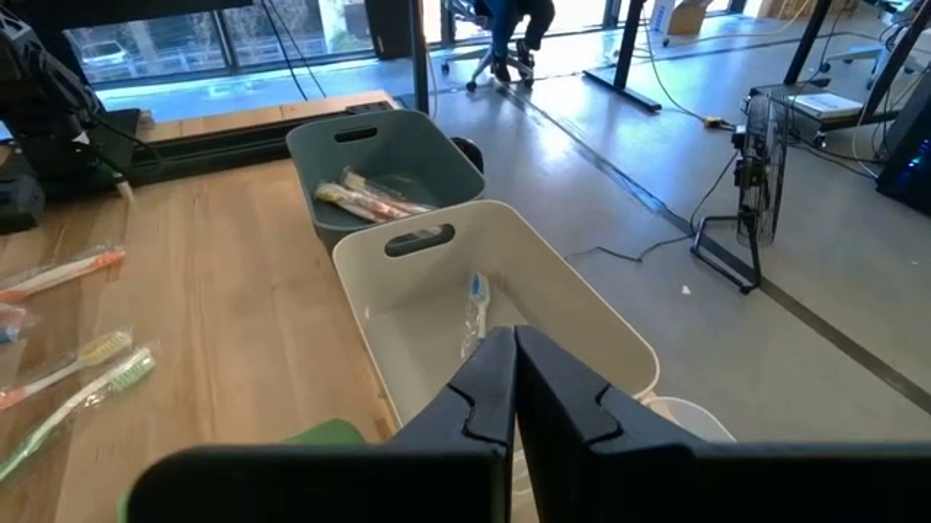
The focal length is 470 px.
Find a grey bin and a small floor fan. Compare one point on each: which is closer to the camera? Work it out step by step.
Grey bin: pixel (389, 143), depth ~ 51.9 cm
Small floor fan: pixel (761, 138), depth ~ 157.8 cm
Comparison: 51.9 < 157.8
Answer: grey bin
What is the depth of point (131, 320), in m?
0.37
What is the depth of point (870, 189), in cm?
222.0
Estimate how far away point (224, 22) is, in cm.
305.6
